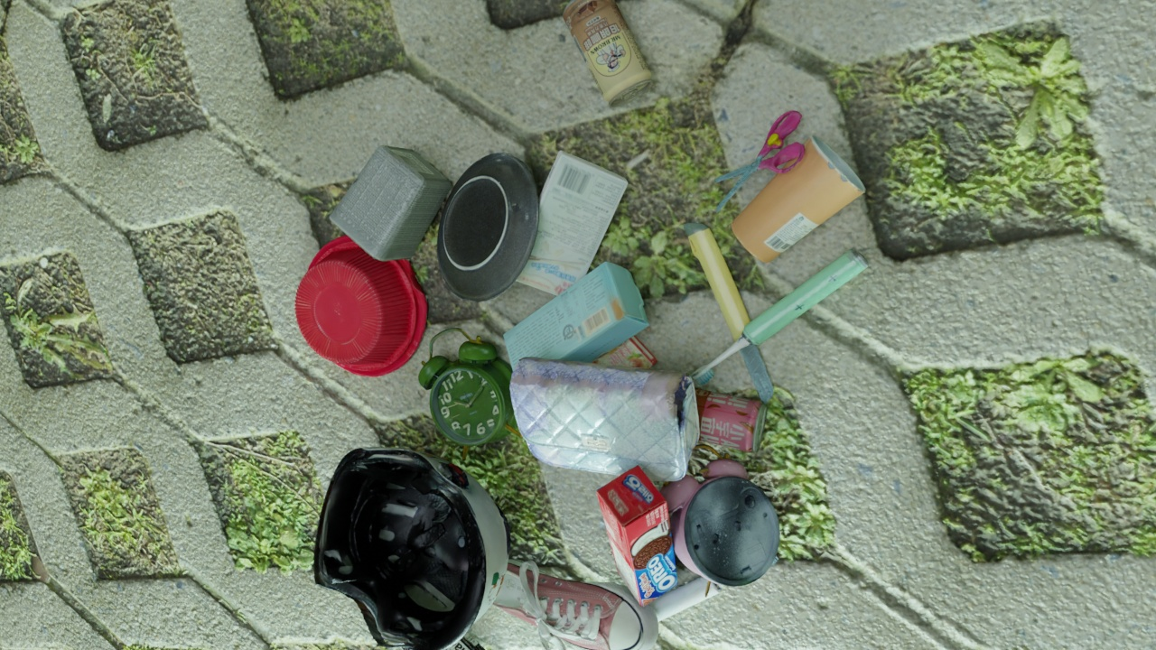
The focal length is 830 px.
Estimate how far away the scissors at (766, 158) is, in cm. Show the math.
Edge pixels: (716, 206), (799, 124)
Physical span across the view ≈ 12.0 cm
Apparent span = √((799 − 716)² + (206 − 124)²) = 117 px
Depth = focal length × physical span / apparent span = 830 × 12.0 / 117 = 85.1 cm
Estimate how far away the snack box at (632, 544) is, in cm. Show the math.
Edge pixels: (624, 471), (657, 597)
Physical span across the view ≈ 14.5 cm
Apparent span = √((657 − 624)² + (597 − 471)²) = 130 px
Depth = focal length × physical span / apparent span = 830 × 14.5 / 130 = 92.6 cm
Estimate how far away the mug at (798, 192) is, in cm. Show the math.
Edge pixels: (842, 159), (749, 252)
Physical span across the view ≈ 13.6 cm
Apparent span = √((842 − 749)² + (252 − 159)²) = 132 px
Depth = focal length × physical span / apparent span = 830 × 13.6 / 132 = 85.5 cm
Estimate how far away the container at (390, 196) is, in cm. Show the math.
Edge pixels: (426, 159), (363, 250)
Physical span across the view ≈ 13.5 cm
Apparent span = √((426 − 363)² + (250 − 159)²) = 111 px
Depth = focal length × physical span / apparent span = 830 × 13.5 / 111 = 100.9 cm
